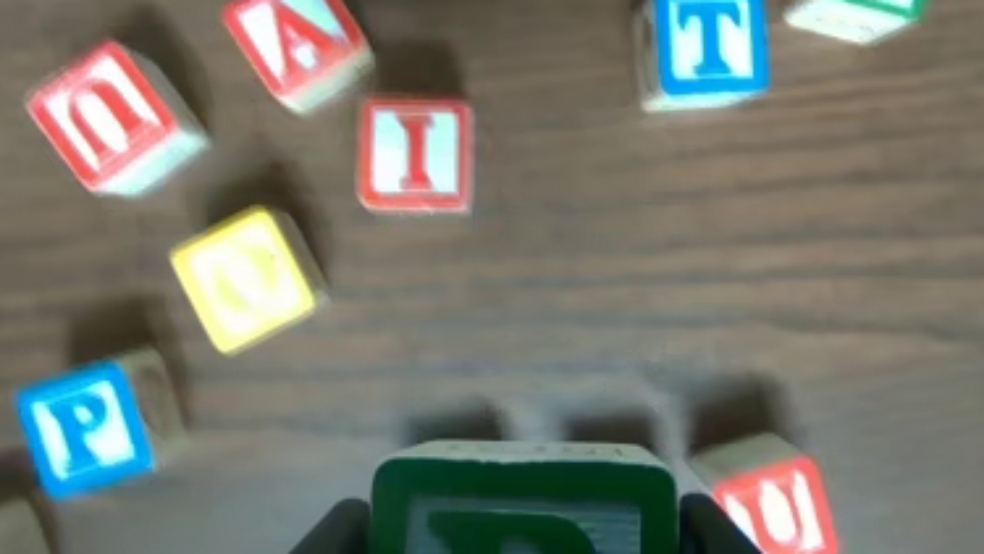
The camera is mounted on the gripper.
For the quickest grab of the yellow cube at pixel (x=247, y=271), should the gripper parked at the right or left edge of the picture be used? left
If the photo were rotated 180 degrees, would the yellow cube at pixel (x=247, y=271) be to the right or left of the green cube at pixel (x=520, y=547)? right
